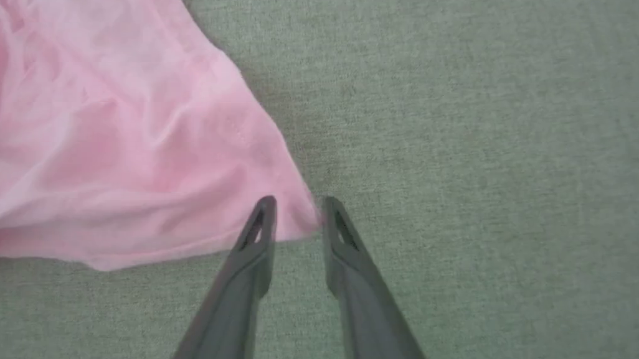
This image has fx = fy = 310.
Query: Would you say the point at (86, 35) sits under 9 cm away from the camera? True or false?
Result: false
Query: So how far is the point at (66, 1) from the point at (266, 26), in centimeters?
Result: 12.1 cm
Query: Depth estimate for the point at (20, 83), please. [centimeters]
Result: 15.8 cm
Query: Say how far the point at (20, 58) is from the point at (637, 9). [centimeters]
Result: 34.0 cm
